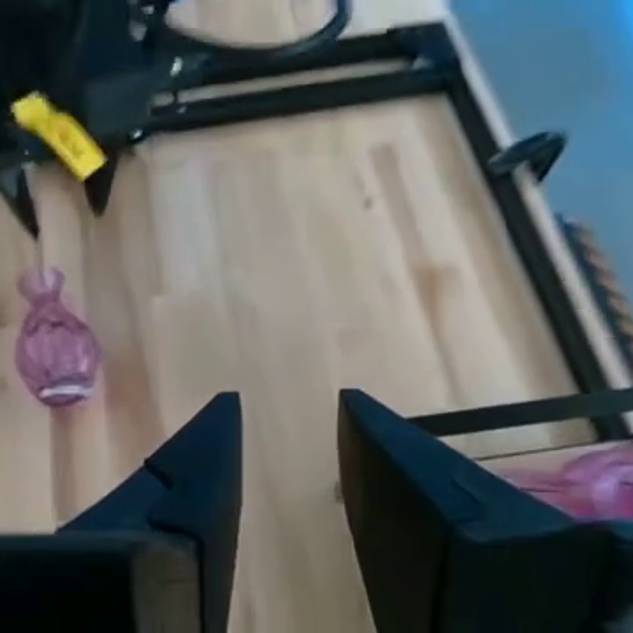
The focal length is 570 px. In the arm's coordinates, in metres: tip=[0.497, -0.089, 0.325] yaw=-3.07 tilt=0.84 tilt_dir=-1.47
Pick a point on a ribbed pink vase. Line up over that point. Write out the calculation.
Ribbed pink vase: at (58, 349)
Spot straight below the gripper: (266, 558)
Offset right in the image ≈ -0.147 m
Offset up in the image ≈ 0.134 m
Image right, in the arm's axes = (cos(yaw), sin(yaw)) = (cos(-3.07), sin(-3.07)) = (-0.997, -0.072)
Image up, in the arm's axes = (-sin(yaw), cos(yaw)) = (0.072, -0.997)
Move = offset right · image right + offset up · image up = -0.147 · (-0.997, -0.072) + 0.134 · (0.072, -0.997) = (0.156, -0.123) m
New position = tip + move = (0.497, -0.089) + (0.156, -0.123) = (0.653, -0.212) m
Distance to move = √(0.156² + (-0.123)²) = 0.199 m
Lined up already (within 0.02 m)? 0.199 ≥ 0.02, so no
